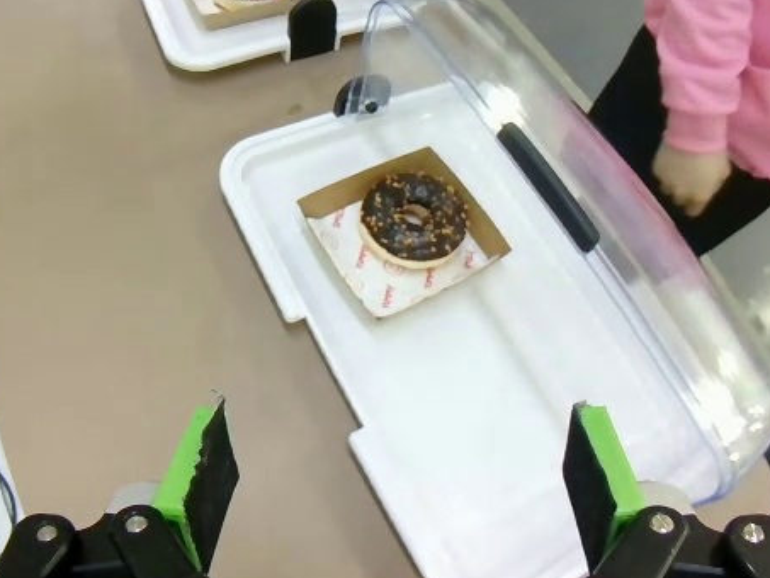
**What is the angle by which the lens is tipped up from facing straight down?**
27°

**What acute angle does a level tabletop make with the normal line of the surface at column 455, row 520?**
89°

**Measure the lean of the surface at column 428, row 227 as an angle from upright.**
81°

